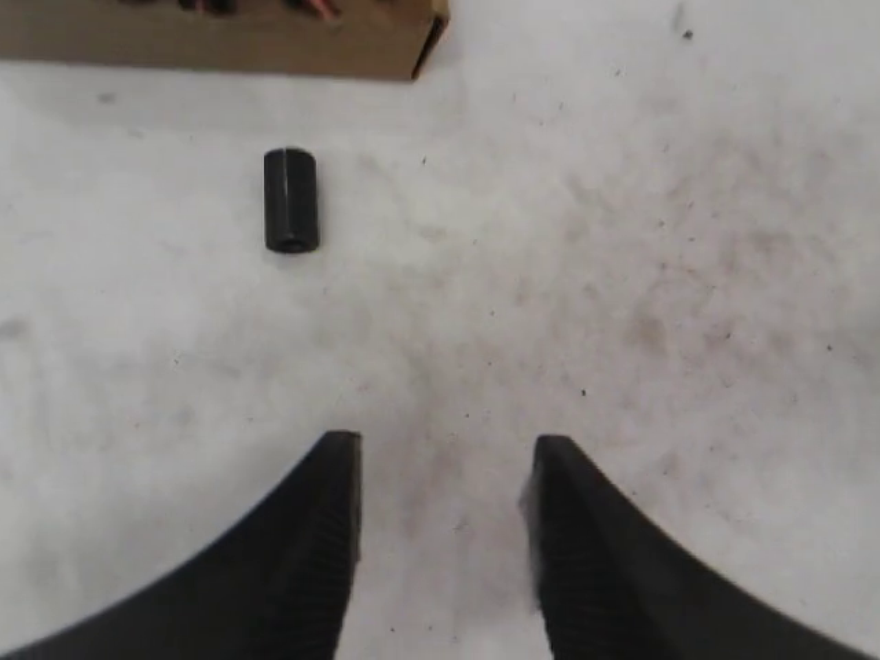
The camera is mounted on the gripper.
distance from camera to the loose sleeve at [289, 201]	22.1 cm.
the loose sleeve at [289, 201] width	1.7 cm.
